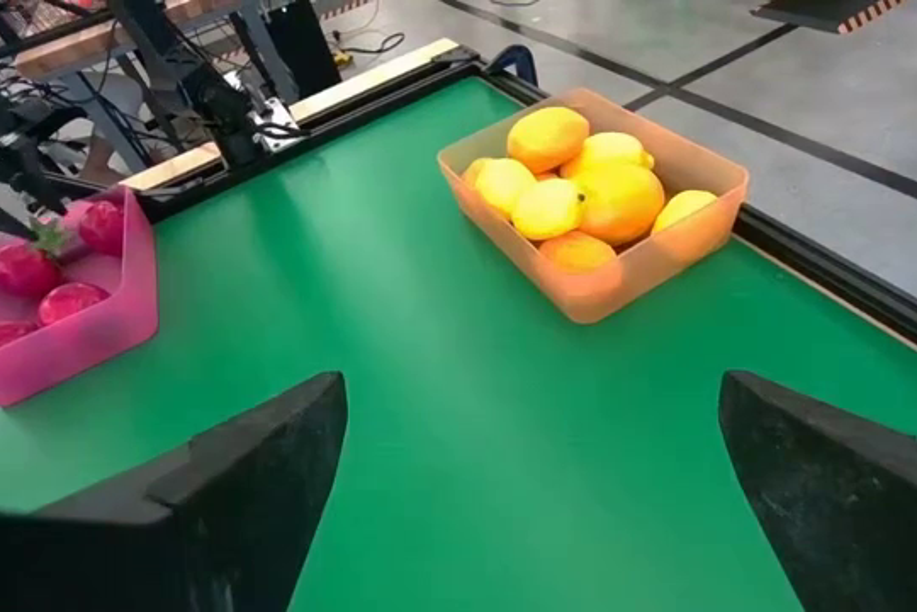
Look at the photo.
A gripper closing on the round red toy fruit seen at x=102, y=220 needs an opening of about 55mm.
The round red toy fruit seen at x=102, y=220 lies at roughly 683mm from the camera.
